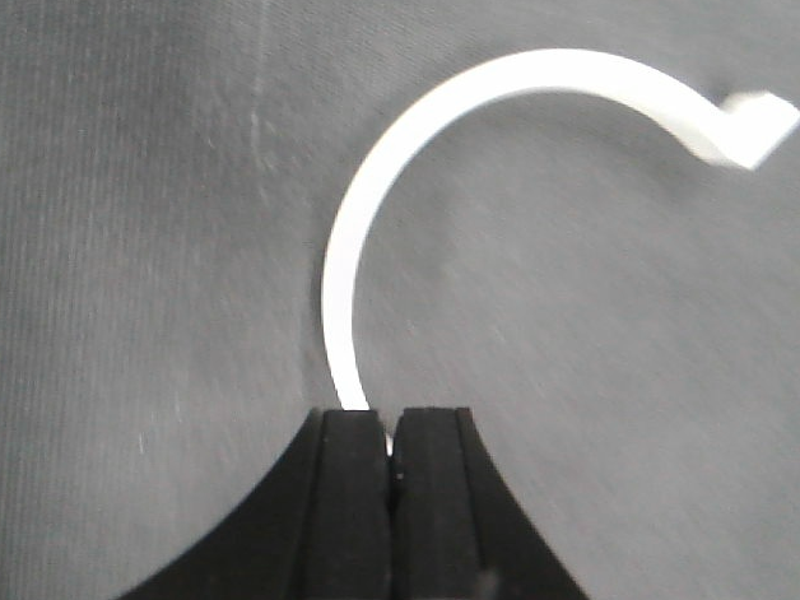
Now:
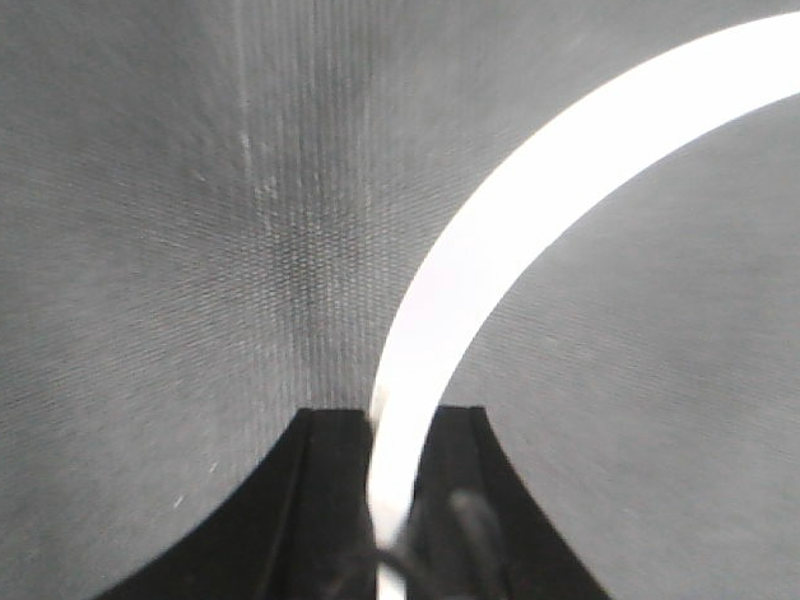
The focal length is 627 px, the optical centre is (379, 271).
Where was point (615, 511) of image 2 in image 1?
[538, 500]
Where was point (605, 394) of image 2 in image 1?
[539, 387]
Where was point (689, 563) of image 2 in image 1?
[602, 561]
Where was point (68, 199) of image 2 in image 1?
[92, 147]
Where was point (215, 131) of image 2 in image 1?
[230, 107]
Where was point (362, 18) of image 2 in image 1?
[367, 32]
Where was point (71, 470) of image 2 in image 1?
[48, 395]
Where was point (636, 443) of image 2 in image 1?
[562, 437]
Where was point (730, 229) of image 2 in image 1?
[657, 253]
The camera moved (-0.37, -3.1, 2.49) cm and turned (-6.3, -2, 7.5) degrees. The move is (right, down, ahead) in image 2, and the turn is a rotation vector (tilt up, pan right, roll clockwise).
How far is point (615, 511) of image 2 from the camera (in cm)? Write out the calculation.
Same point in image 1: (538, 500)
Lens distortion: small
Without the rotation = (538, 500) rotated by (6.3, 2, -7.5) degrees = (580, 403)
Disparity in y = 403 - 511 = -108 px
Pixels from centre = 403 - 271 = 132 px
Depth = (focal length * move down - pixels from centre * move ahead) / disparity = (627 * (-3.1) - 132 * 2.49) / (-108) = (-1943.7 - 328.68) / (-108) = -2272.38 / (-108) = 21.0 cm
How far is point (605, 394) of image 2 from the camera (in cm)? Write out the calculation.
Same point in image 1: (539, 387)
Lens distortion: small
Without the rotation = (539, 387) rotated by (6.3, 2, -7.5) degrees = (570, 295)
Disparity in y = 295 - 394 = -99 px
Pixels from centre = 295 - 271 = 24 px
Depth = (focal length * move down - pixels from centre * move ahead) / disparity = (627 * (-3.1) - 24 * 2.49) / (-99) = (-1943.7 - 59.76) / (-99) = -2003.46 / (-99) = 20.2 cm
